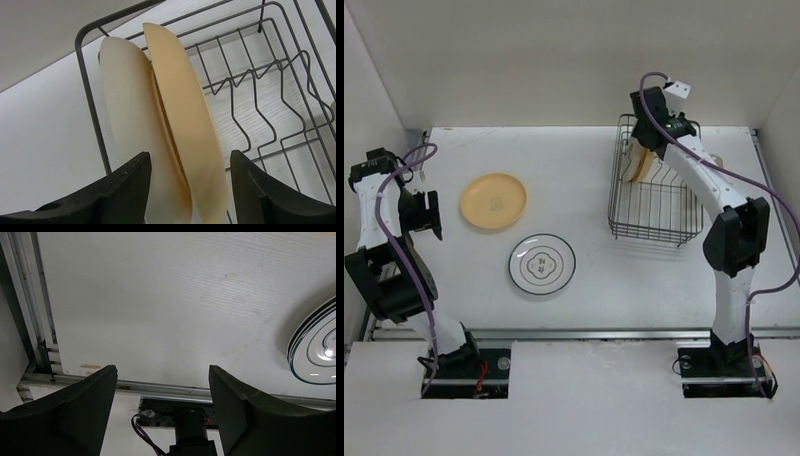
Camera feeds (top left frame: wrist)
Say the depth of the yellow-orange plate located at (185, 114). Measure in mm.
Around 158 mm
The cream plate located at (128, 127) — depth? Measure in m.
Around 0.158 m
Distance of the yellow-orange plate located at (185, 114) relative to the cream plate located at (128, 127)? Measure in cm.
Around 3.5 cm
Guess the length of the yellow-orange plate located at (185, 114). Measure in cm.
Around 14.7 cm
